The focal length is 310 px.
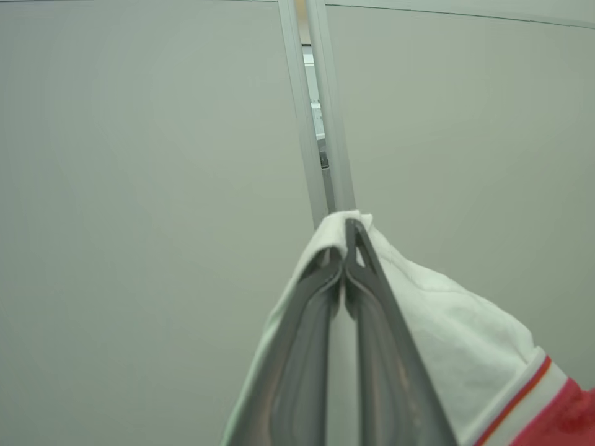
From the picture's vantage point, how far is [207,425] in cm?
51.1

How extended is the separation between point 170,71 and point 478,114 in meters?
0.626

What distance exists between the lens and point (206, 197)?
521 millimetres

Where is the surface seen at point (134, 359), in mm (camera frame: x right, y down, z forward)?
(-251, 212, 496)

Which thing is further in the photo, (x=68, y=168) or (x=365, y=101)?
(x=365, y=101)

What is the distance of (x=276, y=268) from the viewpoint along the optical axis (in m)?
0.538

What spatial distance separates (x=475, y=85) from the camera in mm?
623

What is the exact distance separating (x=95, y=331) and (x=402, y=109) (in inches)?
26.03

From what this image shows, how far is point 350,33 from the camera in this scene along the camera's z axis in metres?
0.569

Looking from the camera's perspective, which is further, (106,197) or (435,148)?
(435,148)

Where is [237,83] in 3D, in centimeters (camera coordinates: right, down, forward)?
(-10.5, -24.6, 53.6)

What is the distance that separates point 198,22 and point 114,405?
64.0 centimetres

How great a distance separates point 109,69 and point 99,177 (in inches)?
6.96

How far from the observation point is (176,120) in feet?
1.697

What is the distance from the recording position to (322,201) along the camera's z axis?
0.558 meters

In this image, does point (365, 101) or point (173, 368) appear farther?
point (365, 101)

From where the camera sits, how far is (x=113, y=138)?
19.70 inches

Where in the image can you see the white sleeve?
(462,322)
